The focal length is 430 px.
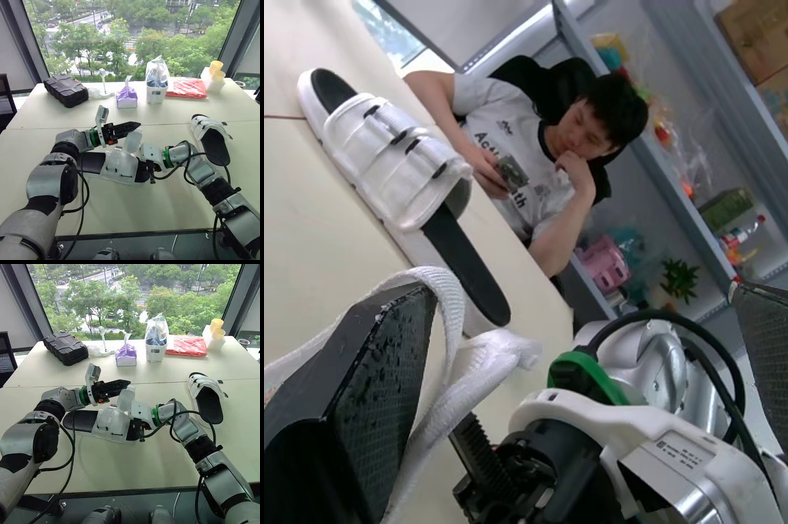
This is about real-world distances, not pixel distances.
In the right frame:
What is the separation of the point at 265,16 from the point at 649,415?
439mm

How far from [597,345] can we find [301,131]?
0.877 ft

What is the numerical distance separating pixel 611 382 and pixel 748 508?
85mm

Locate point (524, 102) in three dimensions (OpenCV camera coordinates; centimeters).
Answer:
(-0.3, -41.0, 109.8)

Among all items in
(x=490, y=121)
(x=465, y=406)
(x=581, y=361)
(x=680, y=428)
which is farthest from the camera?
(x=490, y=121)

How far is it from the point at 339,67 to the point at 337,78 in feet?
0.346

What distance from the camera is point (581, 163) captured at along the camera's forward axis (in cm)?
106.4

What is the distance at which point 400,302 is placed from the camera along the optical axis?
0.082 metres

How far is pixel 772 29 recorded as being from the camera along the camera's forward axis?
1.237 meters

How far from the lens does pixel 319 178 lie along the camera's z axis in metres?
0.309

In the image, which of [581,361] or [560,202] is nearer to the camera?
[581,361]

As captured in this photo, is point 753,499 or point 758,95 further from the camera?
point 758,95

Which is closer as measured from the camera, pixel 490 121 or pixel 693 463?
pixel 693 463

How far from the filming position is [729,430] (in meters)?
0.211

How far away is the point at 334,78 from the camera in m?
0.364

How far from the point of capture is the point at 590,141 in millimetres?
1039

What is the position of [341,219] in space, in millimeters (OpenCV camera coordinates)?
(-128, -29, 302)

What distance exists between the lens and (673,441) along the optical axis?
138 mm

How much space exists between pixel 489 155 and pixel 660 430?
93.3cm

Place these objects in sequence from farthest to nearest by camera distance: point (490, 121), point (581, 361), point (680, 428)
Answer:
point (490, 121) > point (581, 361) > point (680, 428)

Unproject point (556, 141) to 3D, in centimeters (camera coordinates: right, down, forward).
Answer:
(7.6, -30.2, 106.8)

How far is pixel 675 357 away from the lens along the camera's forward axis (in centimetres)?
21.6
